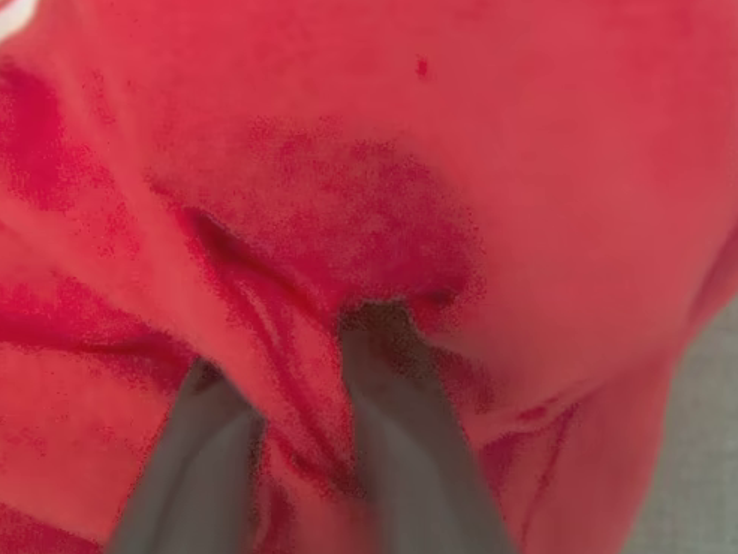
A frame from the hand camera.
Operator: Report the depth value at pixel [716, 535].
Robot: 13 cm
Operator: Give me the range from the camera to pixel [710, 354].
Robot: 13 cm
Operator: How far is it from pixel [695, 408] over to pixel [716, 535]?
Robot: 2 cm
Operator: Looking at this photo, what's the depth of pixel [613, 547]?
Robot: 13 cm
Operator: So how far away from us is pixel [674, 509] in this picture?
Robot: 13 cm
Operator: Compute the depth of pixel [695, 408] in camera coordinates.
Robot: 13 cm
